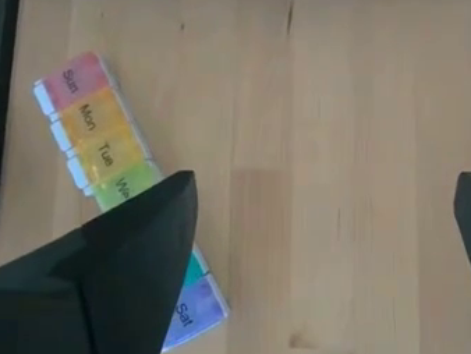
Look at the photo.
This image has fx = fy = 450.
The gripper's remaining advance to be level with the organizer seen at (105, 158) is 20.5 centimeters.
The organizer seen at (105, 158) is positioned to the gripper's left.
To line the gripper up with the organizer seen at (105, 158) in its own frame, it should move 14.3 centimeters left and 8.5 centimeters down.
